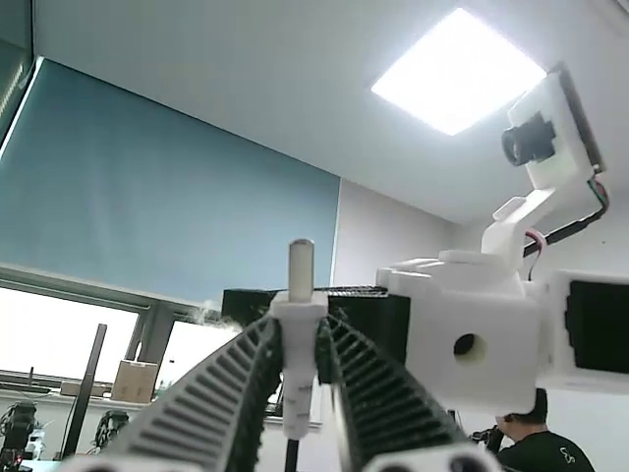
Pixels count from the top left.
Measured from the camera, the point at column 23, row 329 is 1.87 m away.
Seen from the camera, the point at column 139, row 219 lies at a depth of 2.05 m.
Comparing how far the point at column 449, row 199 and the point at column 486, row 42 are from the camera, the farther is the point at column 449, row 199.
Of the point at column 48, row 366 and the point at column 239, row 446, the one farther from the camera is the point at column 48, row 366.
